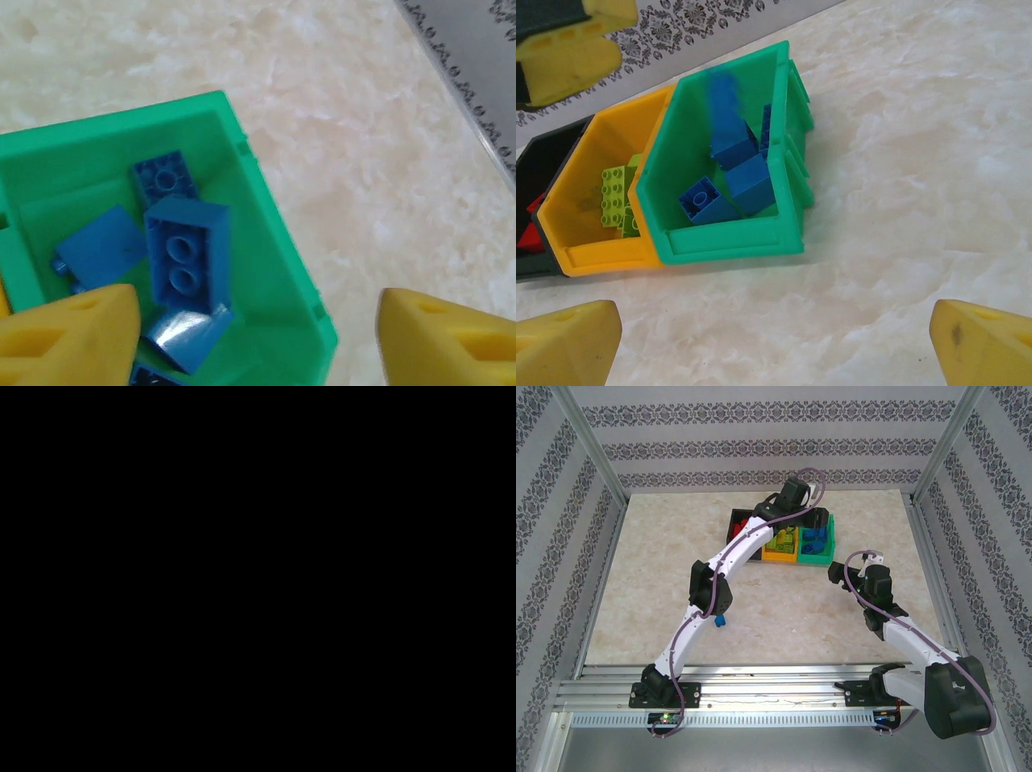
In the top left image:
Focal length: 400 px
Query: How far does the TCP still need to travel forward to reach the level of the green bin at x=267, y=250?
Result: around 3.7 inches
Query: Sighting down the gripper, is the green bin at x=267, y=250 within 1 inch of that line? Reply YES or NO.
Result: NO
